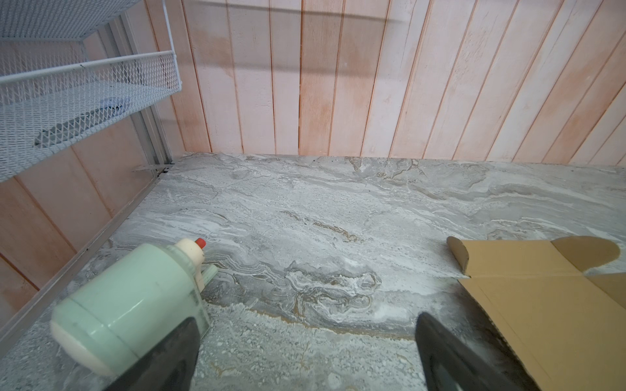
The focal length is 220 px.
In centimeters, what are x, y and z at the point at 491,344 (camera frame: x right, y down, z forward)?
(16.8, 12.2, 20.0)

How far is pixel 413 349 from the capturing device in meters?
0.194

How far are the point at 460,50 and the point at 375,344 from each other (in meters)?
0.470

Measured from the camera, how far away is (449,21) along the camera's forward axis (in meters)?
0.368

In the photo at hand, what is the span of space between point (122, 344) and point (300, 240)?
191 millimetres

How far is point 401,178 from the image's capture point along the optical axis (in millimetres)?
420

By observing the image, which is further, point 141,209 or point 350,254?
point 141,209

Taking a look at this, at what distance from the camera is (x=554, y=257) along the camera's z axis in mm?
278

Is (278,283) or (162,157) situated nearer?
(278,283)

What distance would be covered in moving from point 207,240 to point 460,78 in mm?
512

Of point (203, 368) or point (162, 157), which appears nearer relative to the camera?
point (203, 368)

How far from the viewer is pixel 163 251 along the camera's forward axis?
6.07 inches

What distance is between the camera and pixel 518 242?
29.3 centimetres

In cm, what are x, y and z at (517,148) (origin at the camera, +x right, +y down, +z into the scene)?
(47.1, -11.0, 48.9)

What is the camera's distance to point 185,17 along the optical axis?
1.157ft

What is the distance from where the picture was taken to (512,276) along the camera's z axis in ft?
0.835

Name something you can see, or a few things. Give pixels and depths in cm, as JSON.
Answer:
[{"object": "mint-green bottle", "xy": [135, 297], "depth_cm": 13.2}]

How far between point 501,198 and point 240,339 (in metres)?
0.456
